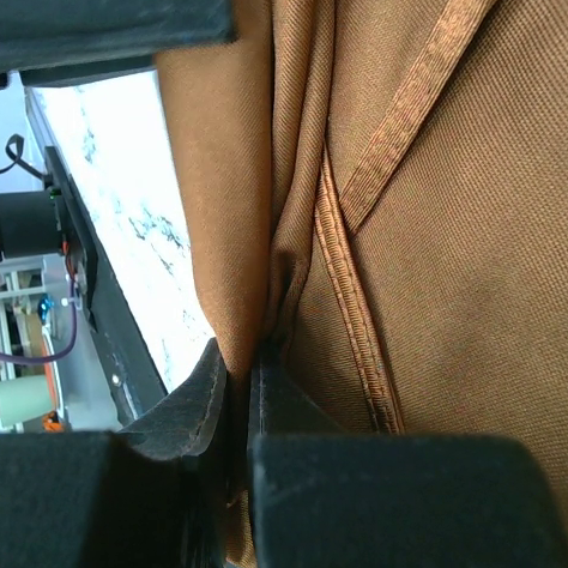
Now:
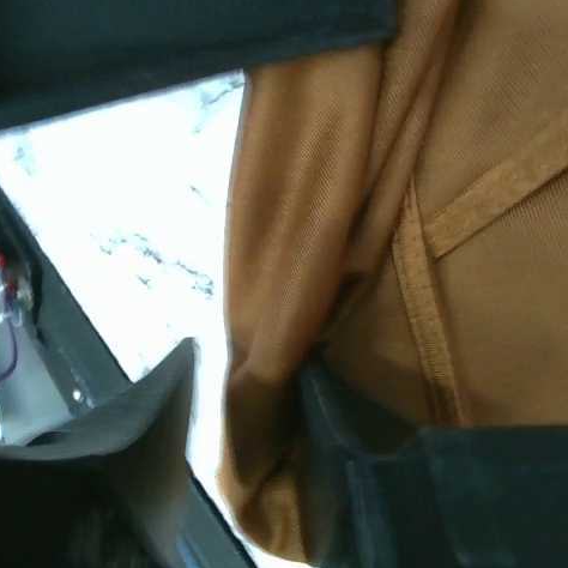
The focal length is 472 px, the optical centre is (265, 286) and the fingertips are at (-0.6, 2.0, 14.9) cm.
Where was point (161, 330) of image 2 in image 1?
[178, 316]
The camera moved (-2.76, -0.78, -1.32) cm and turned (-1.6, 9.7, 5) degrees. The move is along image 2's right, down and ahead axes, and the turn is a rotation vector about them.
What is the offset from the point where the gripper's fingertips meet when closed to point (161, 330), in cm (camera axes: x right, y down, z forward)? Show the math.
Match in image 1: (178, 316)
Lens distortion: small
With the camera's turn undone = (178, 316) rotated by (1.6, -9.7, -5) degrees = (95, 315)
Parallax in x = 95 − 161 = -66 px
Pixels from centre = 95 − 265 = -170 px
Depth = (focal length × move right − pixels from centre × move ahead) ÷ parallax = (472 × (-2.76) − (-170) × (-1.32)) ÷ (-66) = (-1302.72 − 224.4) ÷ (-66) = -1527.12 ÷ (-66) = 23.1 cm
Right of the camera = (x − centre x) × depth ÷ focal length = (161 − 265) × 23.1 ÷ 472 = -5.1 cm
Down from the camera = (y − centre y) × depth ÷ focal length = (330 − 286) × 23.1 ÷ 472 = 2.2 cm
From the fingertips = (right, down, depth) − fingertips = (-5.1, 2.2, 23.1) − (-0.6, 2.0, 14.9) = (-4.5, 0.2, 8.2) cm
Between the fingers? no
